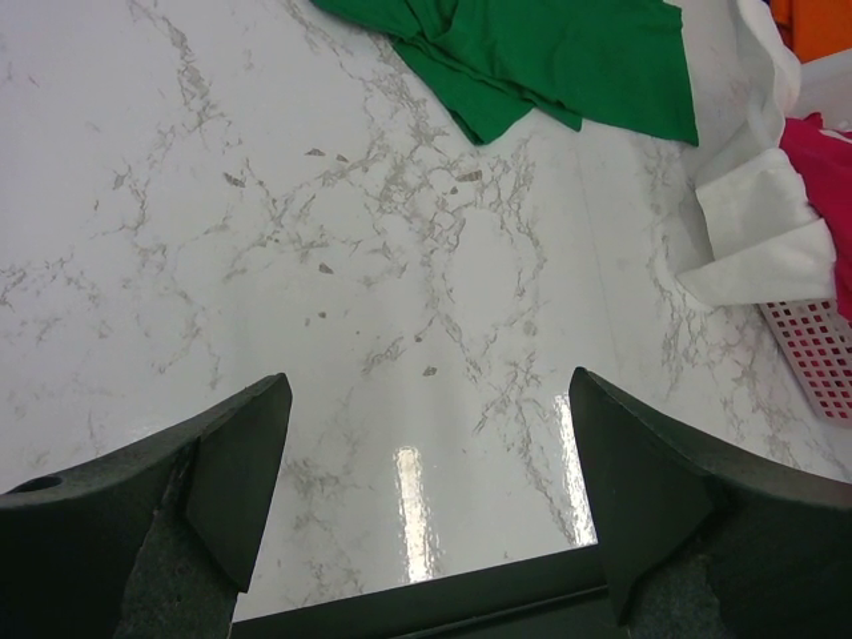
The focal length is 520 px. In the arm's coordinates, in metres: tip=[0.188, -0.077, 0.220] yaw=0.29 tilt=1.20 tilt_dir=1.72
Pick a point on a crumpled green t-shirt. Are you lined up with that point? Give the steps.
Crumpled green t-shirt: at (533, 53)
Where the gripper would land if lowered vertically: (322, 439)
Error right in the image: about 0.168 m
Error up in the image: about 0.347 m
Image right, in the arm's axes = (cos(yaw), sin(yaw)) = (cos(0.29), sin(0.29)) = (0.958, 0.286)
Image up, in the arm's axes = (-sin(yaw), cos(yaw)) = (-0.286, 0.958)
Move = error right * image right + error up * image up = 0.168 * (0.958, 0.286) + 0.347 * (-0.286, 0.958) = (0.062, 0.380) m
Target = tip + move = (0.188, -0.077) + (0.062, 0.380) = (0.250, 0.303) m
Distance to move = sqrt(0.062^2 + 0.380^2) = 0.385 m
Lined up (within 0.02 m)? 0.385 >= 0.02, so no
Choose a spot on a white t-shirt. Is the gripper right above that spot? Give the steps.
White t-shirt: at (751, 226)
Where the gripper would land if lowered vertically: (322, 439)
Error right in the image: about 0.340 m
Error up in the image: about 0.178 m
Image right, in the arm's axes = (cos(yaw), sin(yaw)) = (cos(0.29), sin(0.29)) = (0.958, 0.286)
Image up, in the arm's axes = (-sin(yaw), cos(yaw)) = (-0.286, 0.958)
Move = error right * image right + error up * image up = 0.340 * (0.958, 0.286) + 0.178 * (-0.286, 0.958) = (0.275, 0.268) m
Target = tip + move = (0.188, -0.077) + (0.275, 0.268) = (0.463, 0.191) m
Distance to move = sqrt(0.275^2 + 0.268^2) = 0.384 m
Lined up (within 0.02 m)? 0.384 >= 0.02, so no
